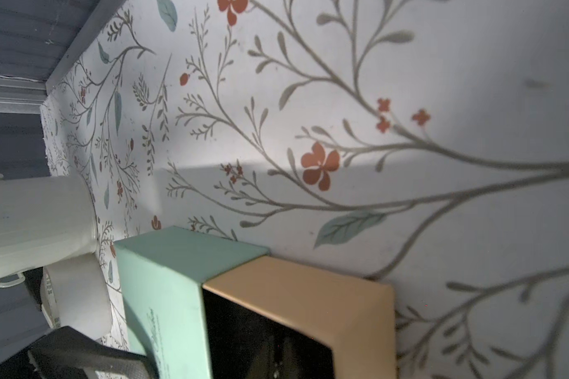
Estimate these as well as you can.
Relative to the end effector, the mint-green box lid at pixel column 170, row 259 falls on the left.
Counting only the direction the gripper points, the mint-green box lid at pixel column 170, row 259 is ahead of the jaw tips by 3.5 cm.
